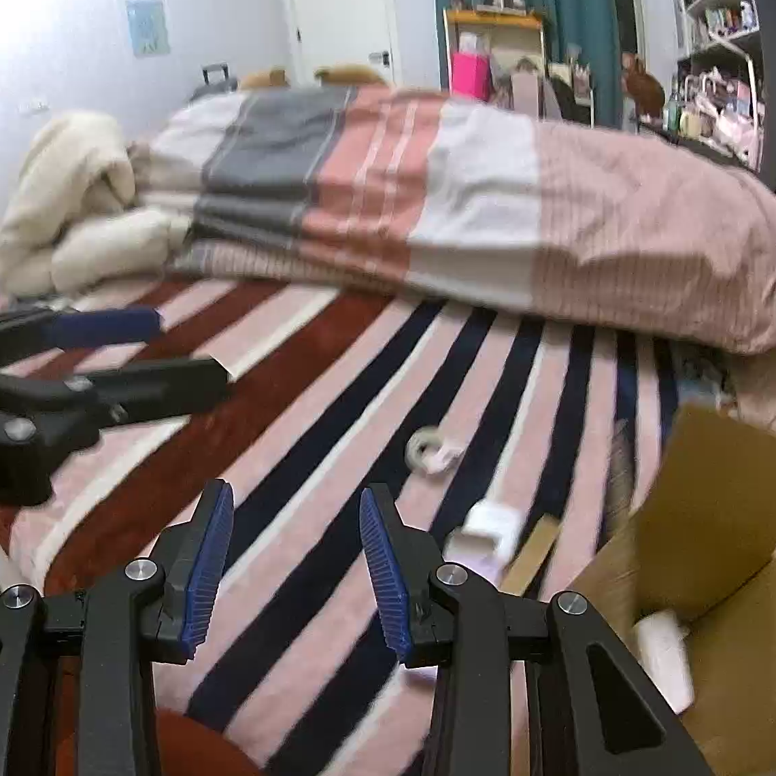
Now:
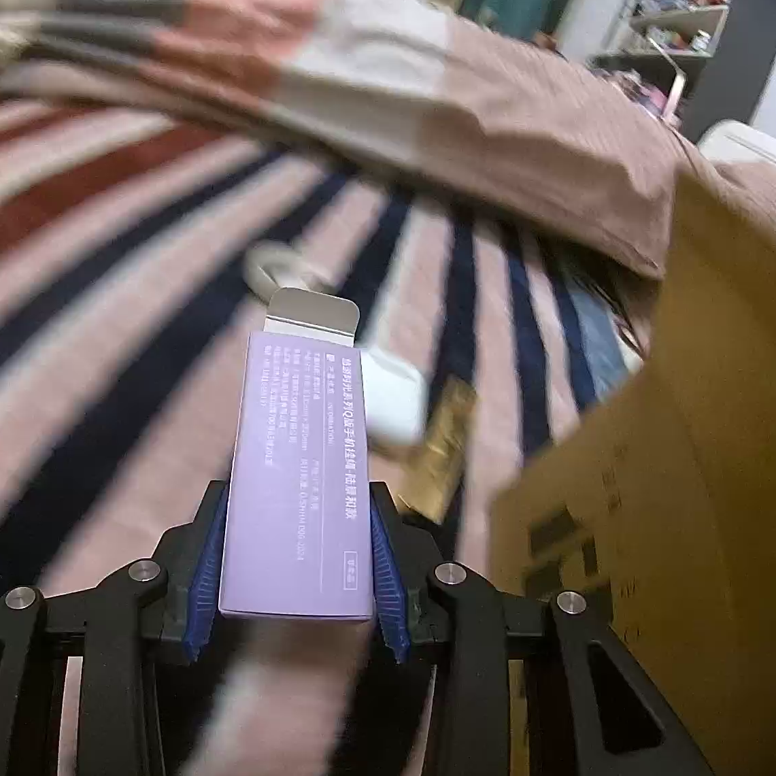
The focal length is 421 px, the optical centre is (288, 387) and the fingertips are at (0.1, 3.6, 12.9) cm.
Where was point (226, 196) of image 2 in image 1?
[390, 378]
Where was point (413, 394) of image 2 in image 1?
[509, 531]
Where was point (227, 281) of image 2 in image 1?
[396, 462]
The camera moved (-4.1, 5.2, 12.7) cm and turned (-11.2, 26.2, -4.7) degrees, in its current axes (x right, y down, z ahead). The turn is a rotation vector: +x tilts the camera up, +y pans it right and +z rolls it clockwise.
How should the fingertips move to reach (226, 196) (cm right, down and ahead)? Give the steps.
Same point in image 1: (390, 378)
Lens distortion: too large to triangulate
Estimated depth ≈ 29.2 cm
Right of the camera ≈ -4.7 cm
Down from the camera ≈ -14.4 cm
From the fingertips = (right, down, depth) - fingertips = (-4.7, -14.4, 29.2) - (0.1, 3.6, 12.9) = (-4.8, -18.0, 16.3) cm
Would the fingertips close on that exact spot? no
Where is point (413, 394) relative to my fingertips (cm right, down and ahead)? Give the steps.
Same point in image 1: (509, 531)
Lens distortion: too large to triangulate
Estimated depth ≈ 19.0 cm
Right of the camera ≈ 5.8 cm
Down from the camera ≈ 0.3 cm
From the fingertips = (right, down, depth) - fingertips = (5.8, 0.3, 19.0) - (0.1, 3.6, 12.9) = (5.7, -3.3, 6.1) cm
Would the fingertips close on that exact spot? no
